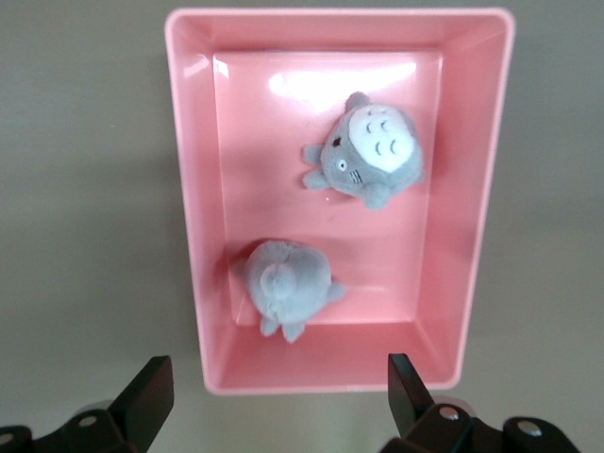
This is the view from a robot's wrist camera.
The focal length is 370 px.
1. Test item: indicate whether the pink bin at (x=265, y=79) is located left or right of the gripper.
Left.
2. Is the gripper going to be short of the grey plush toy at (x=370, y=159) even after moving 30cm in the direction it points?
No.
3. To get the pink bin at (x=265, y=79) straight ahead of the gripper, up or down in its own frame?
Up.
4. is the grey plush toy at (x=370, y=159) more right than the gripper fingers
Yes.
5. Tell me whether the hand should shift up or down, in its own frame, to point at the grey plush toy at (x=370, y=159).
Up.
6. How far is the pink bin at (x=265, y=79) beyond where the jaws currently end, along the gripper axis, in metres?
Approx. 0.204m.
